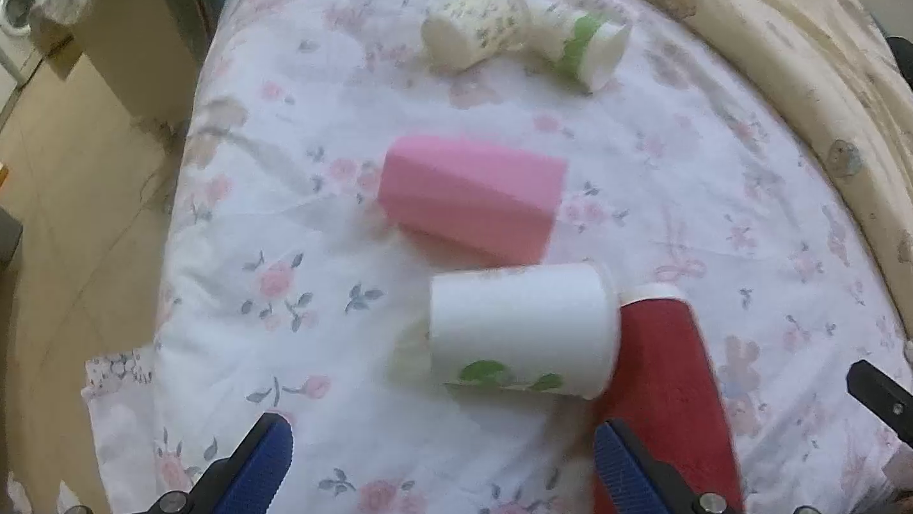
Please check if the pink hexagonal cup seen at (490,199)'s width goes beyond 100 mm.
Nope.

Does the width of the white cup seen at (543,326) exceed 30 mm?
Yep.

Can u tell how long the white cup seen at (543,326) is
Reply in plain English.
Probably 85 mm.

